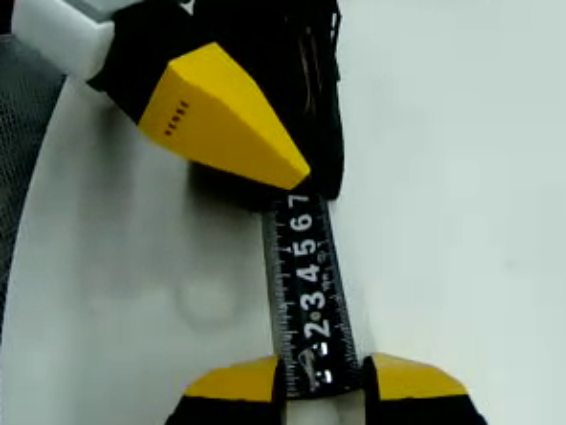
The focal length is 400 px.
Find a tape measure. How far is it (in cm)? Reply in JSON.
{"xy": [314, 339], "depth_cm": 11.8}
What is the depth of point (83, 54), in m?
0.09
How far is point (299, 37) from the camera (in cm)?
11.8
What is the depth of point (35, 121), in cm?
21.7
